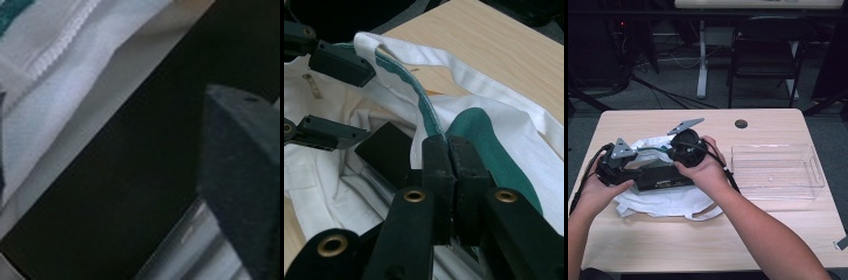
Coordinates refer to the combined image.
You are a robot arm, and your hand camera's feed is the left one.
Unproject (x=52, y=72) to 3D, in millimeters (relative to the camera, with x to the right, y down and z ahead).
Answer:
(-21, -16, 117)

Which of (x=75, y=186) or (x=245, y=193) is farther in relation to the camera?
(x=75, y=186)

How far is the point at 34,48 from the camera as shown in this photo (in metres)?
0.101

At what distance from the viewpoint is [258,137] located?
0.087 m

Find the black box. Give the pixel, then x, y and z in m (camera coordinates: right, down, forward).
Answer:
(180, 133), at (0.015, -0.003, 0.194)

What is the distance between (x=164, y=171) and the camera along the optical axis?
188mm

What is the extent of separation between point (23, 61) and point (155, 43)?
0.187m

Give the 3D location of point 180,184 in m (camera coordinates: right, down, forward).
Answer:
(0.014, 0.016, 0.185)

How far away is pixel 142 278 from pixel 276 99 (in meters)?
0.086

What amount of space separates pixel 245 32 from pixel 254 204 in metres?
0.139

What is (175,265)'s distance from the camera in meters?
0.217

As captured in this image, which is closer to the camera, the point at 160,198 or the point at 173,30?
the point at 160,198

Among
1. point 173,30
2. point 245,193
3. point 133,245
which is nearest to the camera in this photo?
point 245,193

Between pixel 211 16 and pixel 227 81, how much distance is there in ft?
0.111

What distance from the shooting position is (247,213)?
9.1 cm

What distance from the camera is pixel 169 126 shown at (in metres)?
0.196

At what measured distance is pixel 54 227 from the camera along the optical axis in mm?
180

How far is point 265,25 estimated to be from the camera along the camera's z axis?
0.214 m
